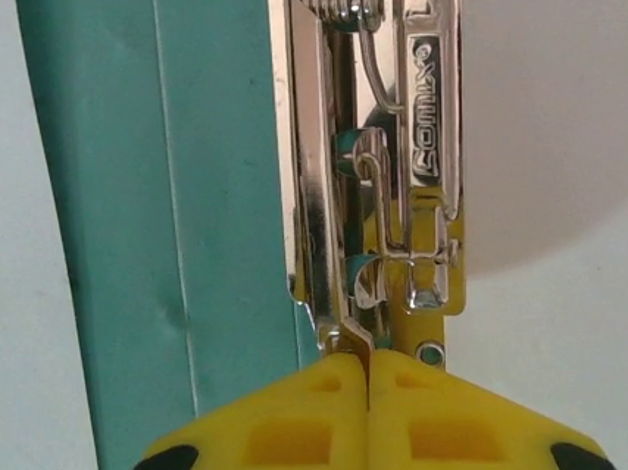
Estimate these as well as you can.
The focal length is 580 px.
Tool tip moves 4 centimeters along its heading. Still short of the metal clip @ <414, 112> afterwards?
nope
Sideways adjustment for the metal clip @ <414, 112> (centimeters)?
right 0.6 centimeters
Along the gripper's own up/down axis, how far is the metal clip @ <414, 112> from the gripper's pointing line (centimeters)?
up 4.0 centimeters
